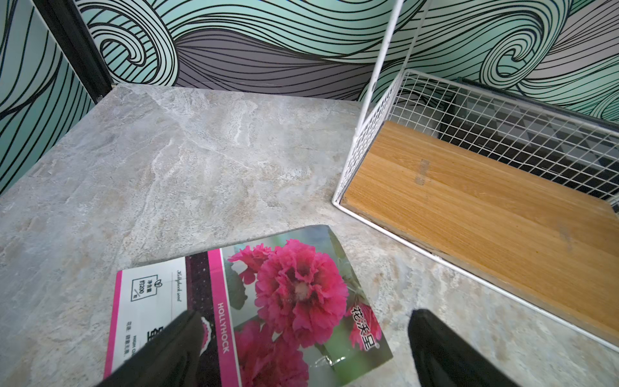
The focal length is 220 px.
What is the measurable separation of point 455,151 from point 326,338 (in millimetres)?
306

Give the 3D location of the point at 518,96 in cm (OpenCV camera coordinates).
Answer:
(41.9, -18.3, 42.7)

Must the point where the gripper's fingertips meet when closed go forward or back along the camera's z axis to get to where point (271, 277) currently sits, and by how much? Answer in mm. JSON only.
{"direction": "forward", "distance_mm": 80}

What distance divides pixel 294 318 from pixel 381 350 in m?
0.065

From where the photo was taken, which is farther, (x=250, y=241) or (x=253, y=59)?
(x=253, y=59)

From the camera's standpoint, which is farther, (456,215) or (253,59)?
(253,59)

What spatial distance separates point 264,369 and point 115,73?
0.476 meters

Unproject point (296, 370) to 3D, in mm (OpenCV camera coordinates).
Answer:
(-7, 105, 140)

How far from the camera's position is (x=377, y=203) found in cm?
23.3

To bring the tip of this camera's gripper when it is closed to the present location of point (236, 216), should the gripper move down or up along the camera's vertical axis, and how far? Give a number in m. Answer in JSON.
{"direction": "up", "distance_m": 0.031}

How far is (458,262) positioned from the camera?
20.4 cm

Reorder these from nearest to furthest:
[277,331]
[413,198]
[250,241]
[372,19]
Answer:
[277,331] → [250,241] → [413,198] → [372,19]

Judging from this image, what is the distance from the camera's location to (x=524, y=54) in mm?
392

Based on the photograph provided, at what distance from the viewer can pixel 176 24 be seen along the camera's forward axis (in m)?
0.330

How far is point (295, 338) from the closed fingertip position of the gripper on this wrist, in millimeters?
71

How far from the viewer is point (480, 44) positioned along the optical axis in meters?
0.379

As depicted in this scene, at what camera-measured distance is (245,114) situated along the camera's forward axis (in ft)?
1.079

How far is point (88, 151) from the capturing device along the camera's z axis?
0.249 m

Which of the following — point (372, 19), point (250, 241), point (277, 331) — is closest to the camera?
point (277, 331)

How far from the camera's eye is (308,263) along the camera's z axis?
18.8cm

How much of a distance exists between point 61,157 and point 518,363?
0.464 m

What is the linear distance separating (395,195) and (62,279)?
0.303m

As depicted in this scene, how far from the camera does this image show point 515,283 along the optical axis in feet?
0.634

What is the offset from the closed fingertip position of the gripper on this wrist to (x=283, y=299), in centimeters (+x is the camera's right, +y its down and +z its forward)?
(-1.8, 2.4, 7.1)

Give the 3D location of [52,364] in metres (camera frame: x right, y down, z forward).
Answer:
(-0.158, 0.098, 0.134)

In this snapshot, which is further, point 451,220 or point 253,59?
point 253,59

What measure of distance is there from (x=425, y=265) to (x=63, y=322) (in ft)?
0.930
